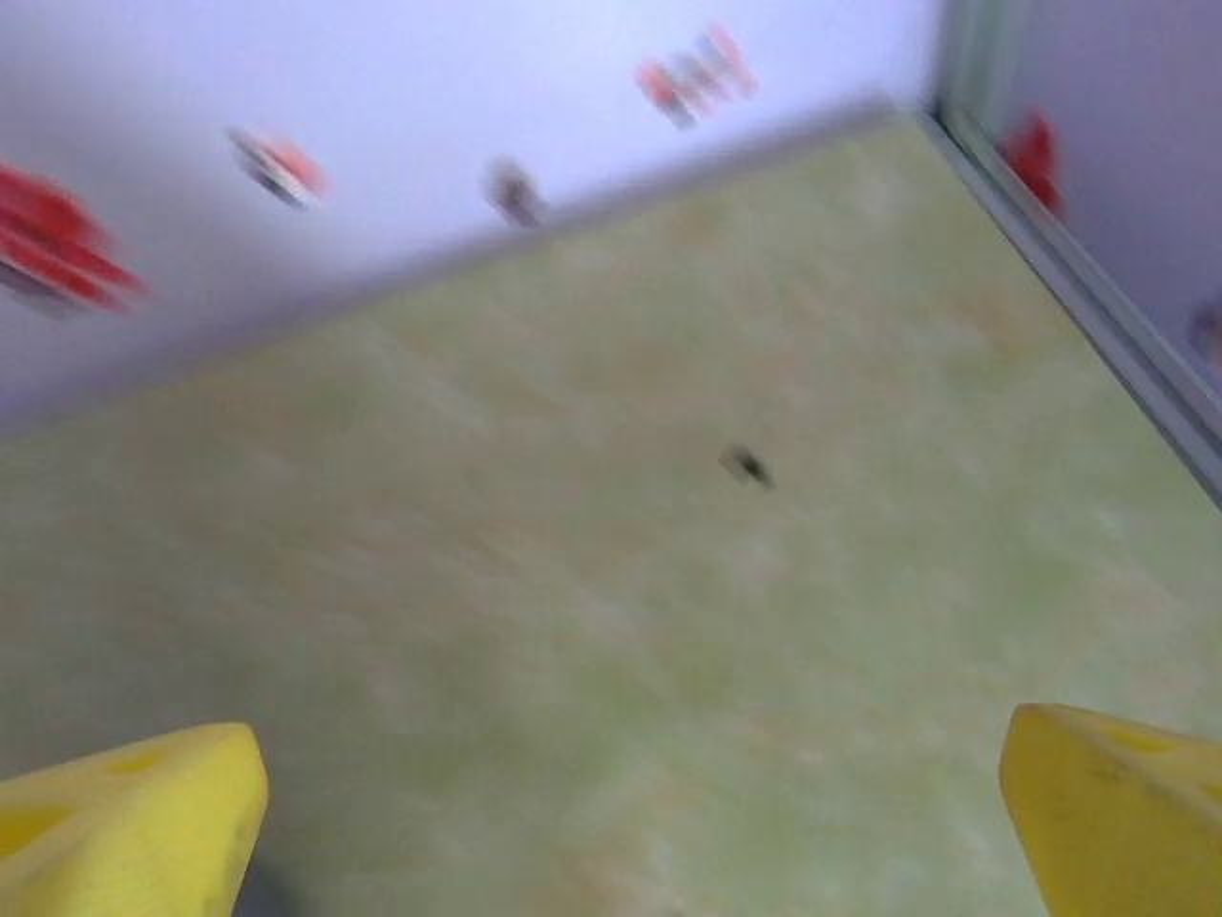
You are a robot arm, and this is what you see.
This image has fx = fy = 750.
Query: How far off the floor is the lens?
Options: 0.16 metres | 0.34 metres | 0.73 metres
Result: 0.34 metres
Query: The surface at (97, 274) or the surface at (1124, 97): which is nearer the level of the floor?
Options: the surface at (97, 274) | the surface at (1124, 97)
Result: the surface at (1124, 97)
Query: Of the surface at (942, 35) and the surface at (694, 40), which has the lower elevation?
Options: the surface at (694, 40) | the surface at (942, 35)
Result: the surface at (942, 35)
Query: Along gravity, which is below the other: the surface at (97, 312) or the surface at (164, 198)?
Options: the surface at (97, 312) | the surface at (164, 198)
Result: the surface at (97, 312)
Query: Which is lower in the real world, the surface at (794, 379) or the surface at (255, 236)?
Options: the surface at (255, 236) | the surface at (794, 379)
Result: the surface at (794, 379)
